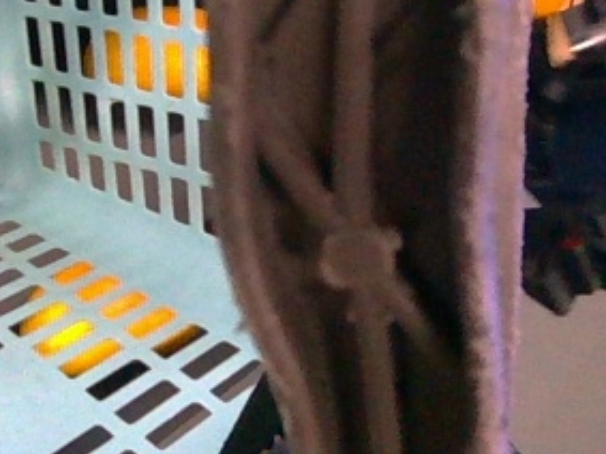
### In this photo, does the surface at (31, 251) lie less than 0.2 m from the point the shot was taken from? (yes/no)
no

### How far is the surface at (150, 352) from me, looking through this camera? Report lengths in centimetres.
Roughly 29.1 cm.

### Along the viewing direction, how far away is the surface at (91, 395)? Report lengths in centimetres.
I'd estimate 27.7 cm.

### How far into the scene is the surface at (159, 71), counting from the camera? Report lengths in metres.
Depth: 0.306 m.

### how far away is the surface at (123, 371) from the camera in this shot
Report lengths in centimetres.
It's about 28.5 cm away.

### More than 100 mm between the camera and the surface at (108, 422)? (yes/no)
yes

